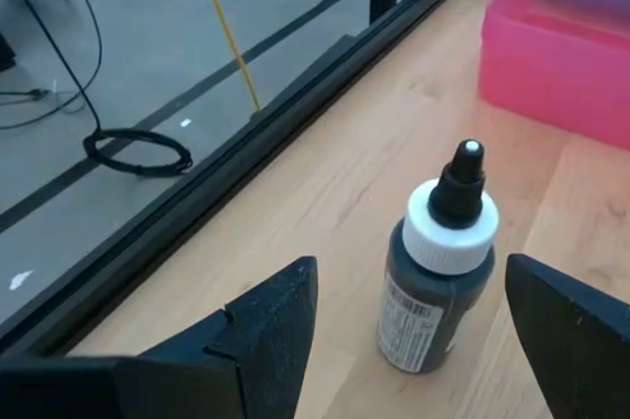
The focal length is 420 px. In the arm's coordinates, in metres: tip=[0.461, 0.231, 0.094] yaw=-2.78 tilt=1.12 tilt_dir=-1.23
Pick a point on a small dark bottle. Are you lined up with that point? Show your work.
Small dark bottle: pixel (440, 251)
Spot straight below the gripper: (388, 388)
Error right in the image: about 0.009 m
Error up in the image: about 0.007 m
Image right, in the arm's axes = (cos(yaw), sin(yaw)) = (cos(-2.78), sin(-2.78)) = (-0.935, -0.354)
Image up, in the arm's axes = (-sin(yaw), cos(yaw)) = (0.354, -0.935)
Move = error right * image right + error up * image up = 0.009 * (-0.935, -0.354) + 0.007 * (0.354, -0.935) = (-0.006, -0.010) m
Target = tip + move = (0.461, 0.231) + (-0.006, -0.010) = (0.455, 0.221) m
Length of the move = sqrt((-0.006)^2 + (-0.010)^2) = 0.012 m
Lined up (within 0.02 m)? 0.012 < 0.02, so yes
